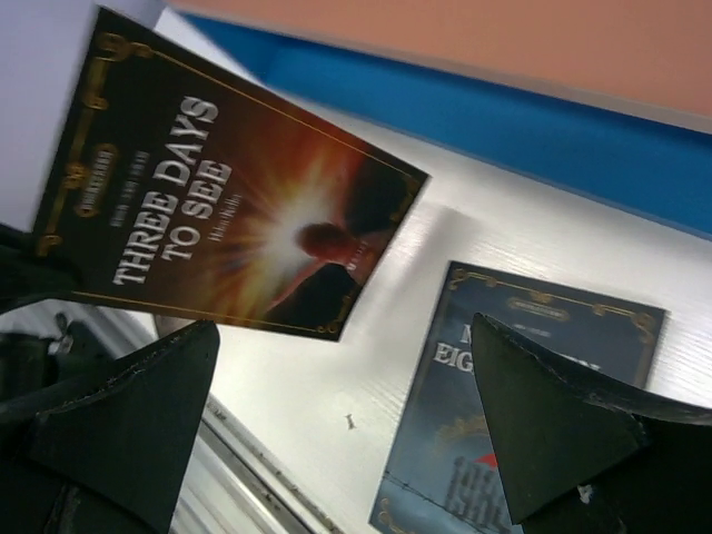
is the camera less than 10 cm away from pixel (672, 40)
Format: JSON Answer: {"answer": false}
